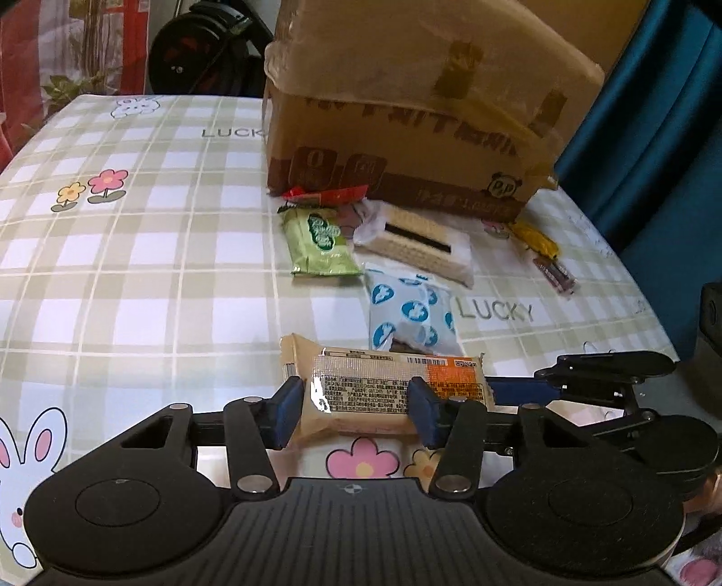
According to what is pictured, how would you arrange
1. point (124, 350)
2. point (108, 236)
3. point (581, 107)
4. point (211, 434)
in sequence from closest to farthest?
point (211, 434) < point (124, 350) < point (108, 236) < point (581, 107)

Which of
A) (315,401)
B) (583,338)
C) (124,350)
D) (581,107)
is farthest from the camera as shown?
(583,338)

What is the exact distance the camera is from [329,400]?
0.463 ft

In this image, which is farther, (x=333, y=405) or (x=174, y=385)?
(x=174, y=385)

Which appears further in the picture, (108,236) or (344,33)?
(108,236)

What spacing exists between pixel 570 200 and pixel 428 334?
0.552 metres

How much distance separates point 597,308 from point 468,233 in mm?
193

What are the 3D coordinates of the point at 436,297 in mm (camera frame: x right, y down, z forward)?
(46, -4, 199)

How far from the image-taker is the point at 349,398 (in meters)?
0.143

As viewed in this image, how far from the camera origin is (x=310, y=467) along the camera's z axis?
6.06 inches

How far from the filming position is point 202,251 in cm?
22.0

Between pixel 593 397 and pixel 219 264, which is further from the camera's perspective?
pixel 219 264

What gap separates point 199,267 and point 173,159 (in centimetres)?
14.3

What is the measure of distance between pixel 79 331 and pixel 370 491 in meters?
0.199

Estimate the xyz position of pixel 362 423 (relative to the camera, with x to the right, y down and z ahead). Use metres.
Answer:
(0.001, 0.051, 0.141)

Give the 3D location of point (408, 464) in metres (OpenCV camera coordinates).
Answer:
(0.027, 0.086, 0.168)

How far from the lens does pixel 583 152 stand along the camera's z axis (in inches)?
22.16

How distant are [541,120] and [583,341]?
22.0 centimetres

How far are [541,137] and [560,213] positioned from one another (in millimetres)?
255

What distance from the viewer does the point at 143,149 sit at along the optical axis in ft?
0.872

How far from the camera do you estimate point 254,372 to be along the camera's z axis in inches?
7.13

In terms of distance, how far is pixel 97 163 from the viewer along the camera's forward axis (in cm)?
23.7

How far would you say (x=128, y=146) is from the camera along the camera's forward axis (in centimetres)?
26.4
